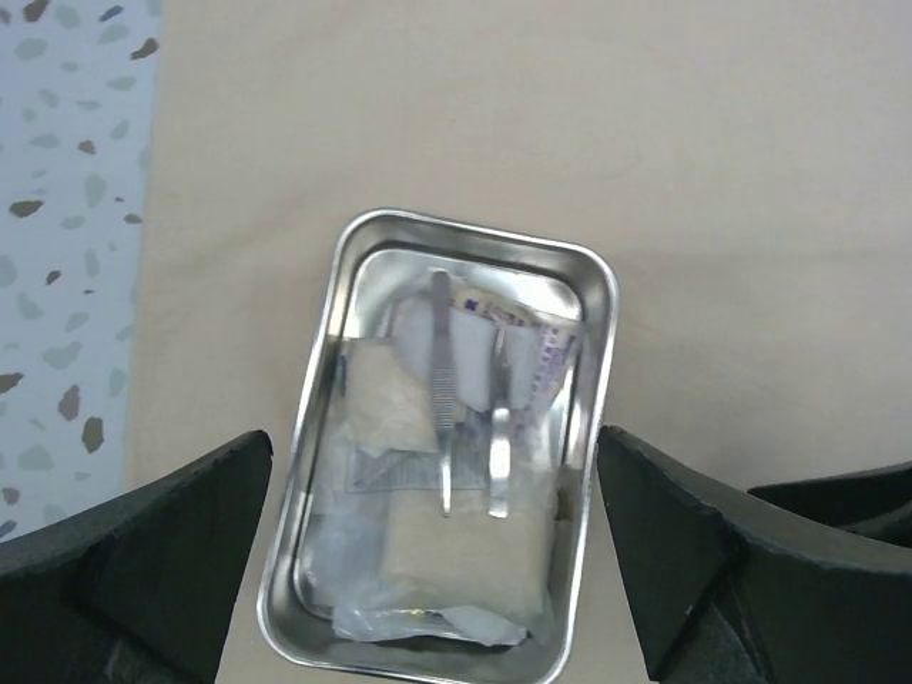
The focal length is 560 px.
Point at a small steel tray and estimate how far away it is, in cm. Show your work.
Position in the image: (391, 245)
Edges: (295, 428), (590, 477)
Span in pixels = √((590 − 295)² + (477 − 428)²) = 299 px
True span ≈ 16.9 cm
Depth = focal length × true span / span in pixels = 560 × 16.9 / 299 = 31.7 cm
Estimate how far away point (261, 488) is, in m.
0.14
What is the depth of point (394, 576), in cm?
27.9
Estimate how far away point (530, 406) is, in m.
0.32
